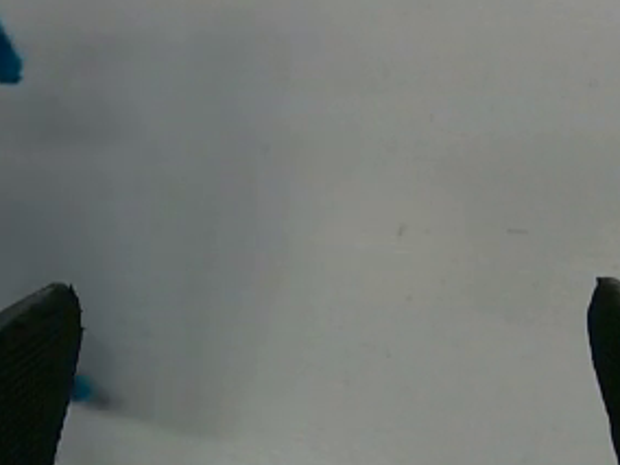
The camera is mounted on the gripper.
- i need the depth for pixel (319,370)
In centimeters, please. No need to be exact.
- 47 cm
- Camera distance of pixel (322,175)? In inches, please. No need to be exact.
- 20 in
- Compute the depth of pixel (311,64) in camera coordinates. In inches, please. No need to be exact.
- 20 in
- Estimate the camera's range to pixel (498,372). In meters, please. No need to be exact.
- 0.43 m
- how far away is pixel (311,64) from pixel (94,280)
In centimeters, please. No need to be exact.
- 19 cm
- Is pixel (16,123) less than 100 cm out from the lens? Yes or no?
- Yes
